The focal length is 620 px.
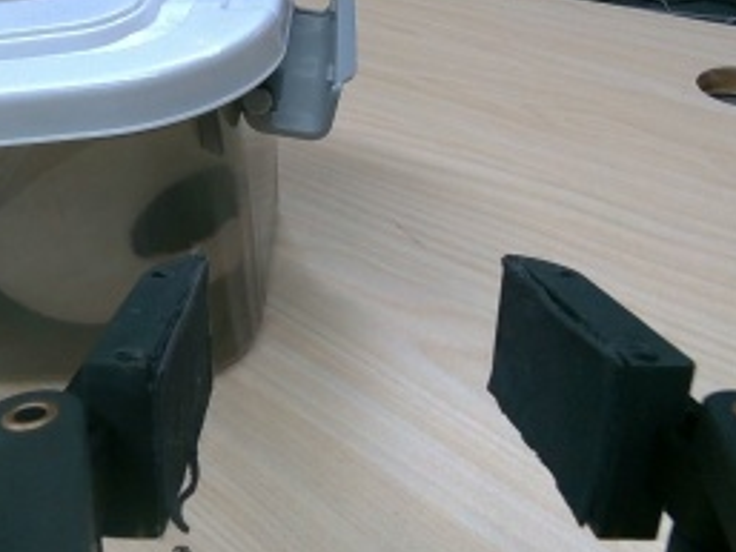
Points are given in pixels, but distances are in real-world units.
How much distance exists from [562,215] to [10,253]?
0.782 feet

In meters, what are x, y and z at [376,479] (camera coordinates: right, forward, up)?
(0.002, 0.210, -0.067)

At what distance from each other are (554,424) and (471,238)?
0.214 m

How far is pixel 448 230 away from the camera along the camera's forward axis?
0.299 m

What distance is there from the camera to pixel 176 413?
78 millimetres

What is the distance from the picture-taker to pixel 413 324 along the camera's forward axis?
0.258 m

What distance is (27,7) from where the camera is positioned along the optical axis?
0.163 metres

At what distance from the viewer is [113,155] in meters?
0.161

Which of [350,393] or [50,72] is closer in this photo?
[50,72]

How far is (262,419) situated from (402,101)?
234 mm

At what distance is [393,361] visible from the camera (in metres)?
0.244

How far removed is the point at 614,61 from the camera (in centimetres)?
41.6

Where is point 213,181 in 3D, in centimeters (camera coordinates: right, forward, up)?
(-4.5, 17.8, 2.8)

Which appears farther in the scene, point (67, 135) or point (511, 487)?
point (511, 487)

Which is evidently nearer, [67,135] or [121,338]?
[121,338]

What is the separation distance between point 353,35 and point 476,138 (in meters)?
0.172

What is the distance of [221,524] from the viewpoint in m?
0.197
